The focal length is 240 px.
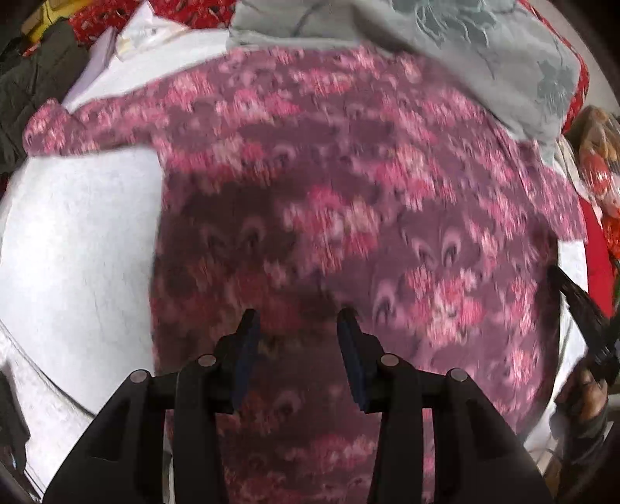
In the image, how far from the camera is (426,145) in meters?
0.180

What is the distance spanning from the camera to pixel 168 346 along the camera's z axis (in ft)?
0.384

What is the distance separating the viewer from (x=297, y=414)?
114 millimetres

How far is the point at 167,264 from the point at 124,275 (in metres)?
0.038

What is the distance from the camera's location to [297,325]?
0.129m

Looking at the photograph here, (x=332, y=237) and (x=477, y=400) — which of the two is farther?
(x=332, y=237)

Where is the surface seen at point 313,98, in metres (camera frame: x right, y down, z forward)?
(0.009, -0.144, 0.187)

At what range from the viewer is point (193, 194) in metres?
0.145

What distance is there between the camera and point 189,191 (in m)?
0.146

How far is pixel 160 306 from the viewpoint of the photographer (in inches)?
4.86

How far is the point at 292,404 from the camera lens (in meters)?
0.116

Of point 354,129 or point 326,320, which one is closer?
point 326,320

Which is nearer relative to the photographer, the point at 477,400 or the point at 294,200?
the point at 477,400

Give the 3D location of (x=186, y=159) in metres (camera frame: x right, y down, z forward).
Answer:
(-0.088, -0.071, 0.155)

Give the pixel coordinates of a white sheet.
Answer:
(78,248)

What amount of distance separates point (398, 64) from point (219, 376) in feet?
1.221

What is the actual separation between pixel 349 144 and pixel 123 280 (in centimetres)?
19.2

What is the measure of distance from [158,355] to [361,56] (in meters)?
0.369
